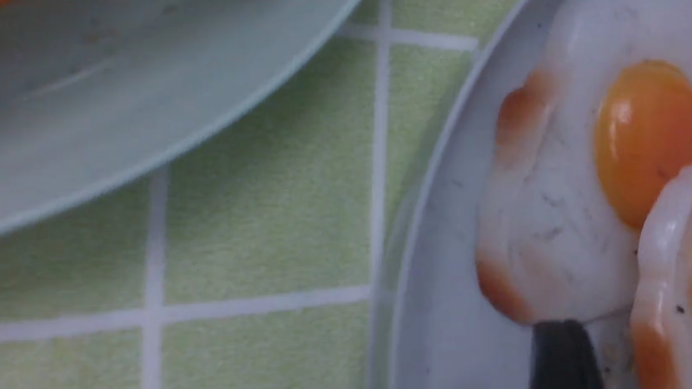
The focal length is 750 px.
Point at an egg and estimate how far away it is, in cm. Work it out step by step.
Position in the image: (623, 108)
Edge pixels: (513, 92), (665, 183)
Span in pixels = sqrt((665 - 513)^2 + (183 - 92)^2) = 177 px
Physical span ≈ 4.2 cm
Depth = focal length * physical span / span in pixels = 750 * 4.2 / 177 = 17.8 cm
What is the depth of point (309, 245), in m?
0.148
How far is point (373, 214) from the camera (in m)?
0.156
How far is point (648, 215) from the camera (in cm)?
17.3
